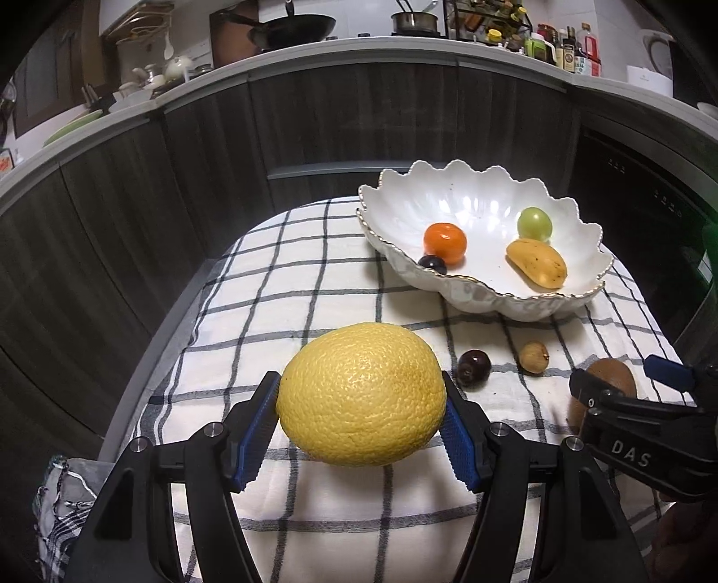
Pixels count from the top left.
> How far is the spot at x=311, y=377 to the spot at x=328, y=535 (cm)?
11.7 cm
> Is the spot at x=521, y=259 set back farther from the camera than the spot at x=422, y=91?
no
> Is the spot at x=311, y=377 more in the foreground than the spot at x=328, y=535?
yes
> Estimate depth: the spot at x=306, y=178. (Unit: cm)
79.3 cm
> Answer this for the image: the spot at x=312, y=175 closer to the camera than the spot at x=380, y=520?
no
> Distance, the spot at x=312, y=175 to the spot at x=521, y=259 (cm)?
71.3 cm
